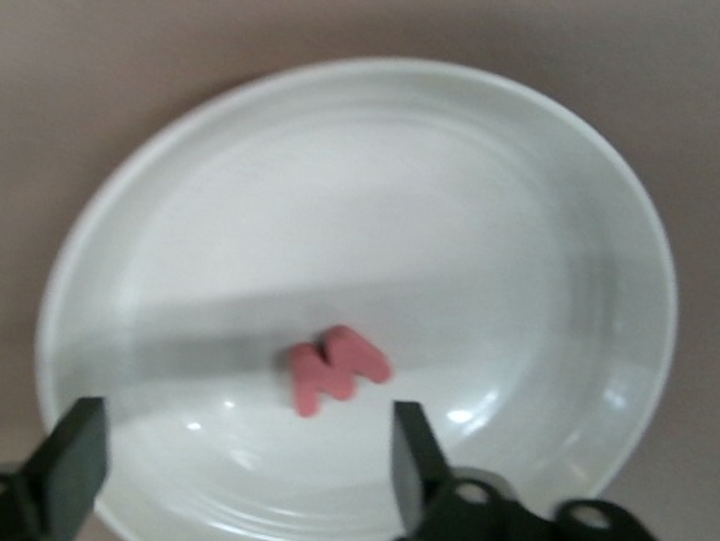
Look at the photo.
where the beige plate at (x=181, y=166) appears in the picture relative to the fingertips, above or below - Above.
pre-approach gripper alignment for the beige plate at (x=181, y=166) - Left: 0.8 in / up: 2.8 in.
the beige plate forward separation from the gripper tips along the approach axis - 0.5 in.
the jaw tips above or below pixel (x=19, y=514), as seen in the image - Above.
